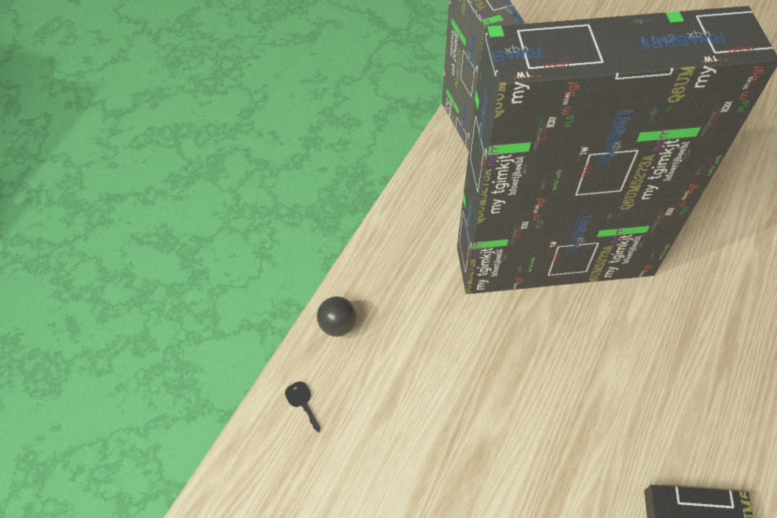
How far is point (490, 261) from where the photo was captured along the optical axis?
687 mm

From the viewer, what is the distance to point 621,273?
73.7 centimetres

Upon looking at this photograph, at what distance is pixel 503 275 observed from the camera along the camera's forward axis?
71.4 centimetres

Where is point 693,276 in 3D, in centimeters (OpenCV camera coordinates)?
(31.6, 1.8, 74.8)

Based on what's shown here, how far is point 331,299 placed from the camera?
697mm

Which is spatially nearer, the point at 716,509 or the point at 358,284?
the point at 716,509

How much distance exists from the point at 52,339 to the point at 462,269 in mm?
1066

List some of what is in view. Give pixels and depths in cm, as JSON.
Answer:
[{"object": "key", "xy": [301, 400], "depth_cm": 67.7}, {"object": "ball", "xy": [337, 316], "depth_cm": 68.5}]

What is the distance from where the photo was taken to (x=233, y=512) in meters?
0.626

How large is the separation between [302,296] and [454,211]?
77.8 centimetres

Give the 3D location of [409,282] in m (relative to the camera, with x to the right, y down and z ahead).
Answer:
(0.022, 0.025, 0.748)

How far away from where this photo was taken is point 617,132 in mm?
547

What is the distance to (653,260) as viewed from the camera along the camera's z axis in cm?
72.0

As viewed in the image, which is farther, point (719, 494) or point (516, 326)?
point (516, 326)

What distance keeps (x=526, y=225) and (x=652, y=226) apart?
0.123 meters

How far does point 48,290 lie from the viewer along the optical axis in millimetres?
1533

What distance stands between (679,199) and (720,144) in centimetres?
7.2

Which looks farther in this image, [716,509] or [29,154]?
[29,154]
